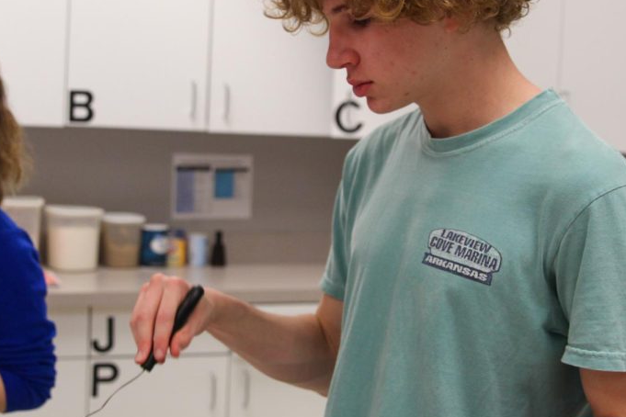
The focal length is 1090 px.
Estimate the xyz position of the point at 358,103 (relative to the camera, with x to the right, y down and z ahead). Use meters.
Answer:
(0.15, -0.36, 3.69)

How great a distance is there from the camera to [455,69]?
130 cm

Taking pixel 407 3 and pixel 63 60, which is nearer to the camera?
pixel 407 3

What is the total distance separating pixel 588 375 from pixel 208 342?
2.23 m

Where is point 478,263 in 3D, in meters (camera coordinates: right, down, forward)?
(0.19, 0.06, 1.25)

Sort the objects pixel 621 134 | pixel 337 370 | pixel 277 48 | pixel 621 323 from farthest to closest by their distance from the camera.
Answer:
pixel 277 48, pixel 621 134, pixel 337 370, pixel 621 323

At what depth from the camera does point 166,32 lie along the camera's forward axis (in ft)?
11.4

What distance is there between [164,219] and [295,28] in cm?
254

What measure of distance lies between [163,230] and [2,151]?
1895 millimetres

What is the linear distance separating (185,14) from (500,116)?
232cm

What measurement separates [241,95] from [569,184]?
97.2 inches

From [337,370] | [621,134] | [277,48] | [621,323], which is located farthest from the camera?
[277,48]

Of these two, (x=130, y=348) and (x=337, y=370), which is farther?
(x=130, y=348)

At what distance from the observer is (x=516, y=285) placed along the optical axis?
1229 mm

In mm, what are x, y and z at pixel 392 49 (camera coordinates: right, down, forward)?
(93, -186, 1275)

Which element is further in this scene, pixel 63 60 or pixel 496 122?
pixel 63 60

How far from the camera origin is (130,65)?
344 centimetres

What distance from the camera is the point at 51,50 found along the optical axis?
3.33m

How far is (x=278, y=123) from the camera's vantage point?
3.66m

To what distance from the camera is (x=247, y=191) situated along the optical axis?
4.05m

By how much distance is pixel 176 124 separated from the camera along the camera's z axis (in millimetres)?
3518

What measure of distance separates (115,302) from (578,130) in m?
2.15

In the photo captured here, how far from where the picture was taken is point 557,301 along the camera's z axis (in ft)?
4.07
